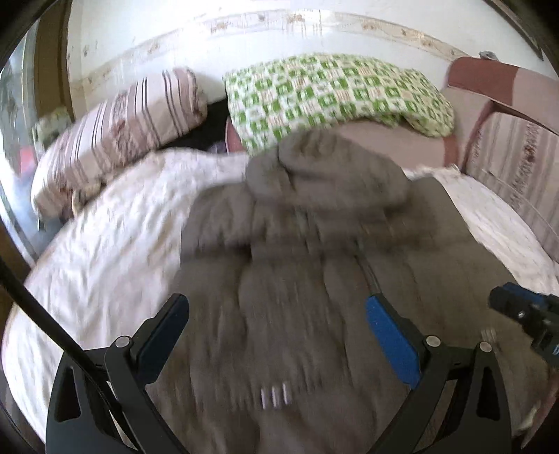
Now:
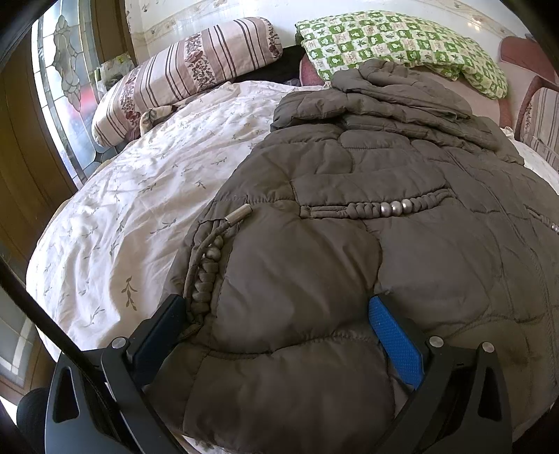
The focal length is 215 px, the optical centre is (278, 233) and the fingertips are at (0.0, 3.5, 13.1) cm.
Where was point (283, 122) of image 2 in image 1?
[186, 255]
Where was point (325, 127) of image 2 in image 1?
[229, 263]
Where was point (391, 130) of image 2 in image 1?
[301, 257]
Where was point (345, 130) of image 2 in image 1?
[249, 264]
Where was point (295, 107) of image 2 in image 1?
[197, 236]
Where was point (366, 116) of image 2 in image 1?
[272, 246]
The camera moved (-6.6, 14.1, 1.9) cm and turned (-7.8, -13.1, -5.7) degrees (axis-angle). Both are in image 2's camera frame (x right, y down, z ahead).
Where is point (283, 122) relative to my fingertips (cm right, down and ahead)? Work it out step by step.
Same point in image 1: (186, 255)
Lens distortion: too large to triangulate
Estimated depth ≈ 27.9 cm
Right of the camera ≈ 0.8 cm
Down from the camera ≈ -15.9 cm
Offset = (right, down, depth) - fingertips = (0.8, -15.9, 27.9) - (0.0, 3.5, 13.1) = (0.8, -19.4, 14.8) cm
If I closed now, would that point be between the fingertips? no
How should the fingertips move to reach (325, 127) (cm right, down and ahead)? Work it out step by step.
Same point in image 1: (229, 263)
Lens distortion: too large to triangulate
Estimated depth ≈ 24.8 cm
Right of the camera ≈ 6.1 cm
Down from the camera ≈ -13.7 cm
Offset = (right, down, depth) - fingertips = (6.1, -13.7, 24.8) - (0.0, 3.5, 13.1) = (6.1, -17.2, 11.7) cm
If I closed now, would that point be between the fingertips? no
